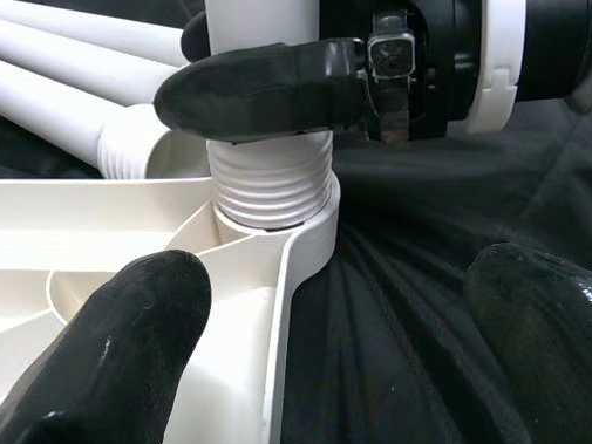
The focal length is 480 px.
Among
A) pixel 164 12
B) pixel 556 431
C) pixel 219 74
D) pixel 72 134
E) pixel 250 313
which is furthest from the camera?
pixel 164 12

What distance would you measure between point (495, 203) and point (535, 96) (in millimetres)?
84

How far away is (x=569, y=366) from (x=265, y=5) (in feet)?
0.377

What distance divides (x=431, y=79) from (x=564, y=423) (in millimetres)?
95

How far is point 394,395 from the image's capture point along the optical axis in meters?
0.152

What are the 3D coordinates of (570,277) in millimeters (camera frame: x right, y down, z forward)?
(42, 8, 72)

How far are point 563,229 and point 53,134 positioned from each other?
254mm

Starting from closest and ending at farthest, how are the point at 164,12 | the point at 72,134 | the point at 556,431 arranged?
the point at 556,431 < the point at 72,134 < the point at 164,12

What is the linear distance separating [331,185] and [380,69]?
7.4 cm

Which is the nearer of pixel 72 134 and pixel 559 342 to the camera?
pixel 559 342

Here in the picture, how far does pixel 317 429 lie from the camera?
0.146m

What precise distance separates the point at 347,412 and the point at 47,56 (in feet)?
0.949

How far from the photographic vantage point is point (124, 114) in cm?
23.9

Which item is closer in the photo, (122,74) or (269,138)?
(269,138)

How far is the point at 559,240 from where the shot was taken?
0.659 feet

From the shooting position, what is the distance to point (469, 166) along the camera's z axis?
0.778ft

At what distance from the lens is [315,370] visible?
16.1 centimetres

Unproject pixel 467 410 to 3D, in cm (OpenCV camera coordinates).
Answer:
(5.4, 5.9, 14.7)

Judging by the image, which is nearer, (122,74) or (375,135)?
(375,135)

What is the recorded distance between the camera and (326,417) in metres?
0.149

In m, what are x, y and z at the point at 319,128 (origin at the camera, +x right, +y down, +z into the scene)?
(0.007, -0.027, 0.140)

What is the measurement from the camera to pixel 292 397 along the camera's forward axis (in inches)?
6.10

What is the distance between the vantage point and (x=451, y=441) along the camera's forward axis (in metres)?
0.140
